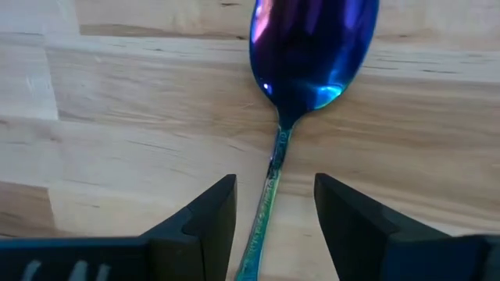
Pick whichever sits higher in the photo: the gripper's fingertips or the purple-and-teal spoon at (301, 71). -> the purple-and-teal spoon at (301, 71)
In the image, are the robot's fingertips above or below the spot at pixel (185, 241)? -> above
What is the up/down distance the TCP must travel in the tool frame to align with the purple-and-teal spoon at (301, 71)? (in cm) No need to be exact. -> up: 5
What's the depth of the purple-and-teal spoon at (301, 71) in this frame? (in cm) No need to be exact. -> 10
